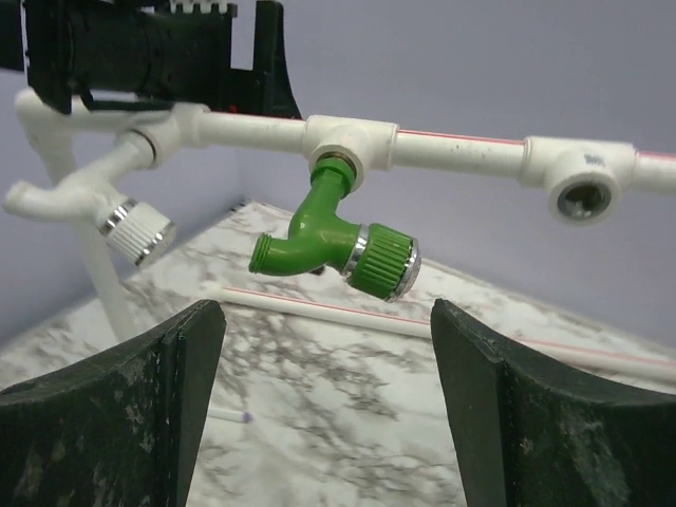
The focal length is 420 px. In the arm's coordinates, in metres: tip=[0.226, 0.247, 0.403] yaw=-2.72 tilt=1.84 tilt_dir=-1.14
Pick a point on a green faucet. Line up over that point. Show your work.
Green faucet: pixel (376, 258)
Spot straight below the gripper: below the image
Offset right in the image ≈ 0.024 m
Offset up in the image ≈ 0.058 m
Image right, in the arm's axes = (cos(yaw), sin(yaw)) = (cos(-2.72), sin(-2.72)) = (-0.912, -0.409)
Image up, in the arm's axes = (-sin(yaw), cos(yaw)) = (0.409, -0.912)
Move = offset right · image right + offset up · image up = 0.024 · (-0.912, -0.409) + 0.058 · (0.409, -0.912) = (0.002, -0.063) m
New position = tip + move = (0.226, 0.247) + (0.002, -0.063) = (0.228, 0.184) m
Distance to move = √(0.002² + (-0.063)²) = 0.063 m
Lined up to begin with (within 0.02 m)? 0.063 ≥ 0.02, so no
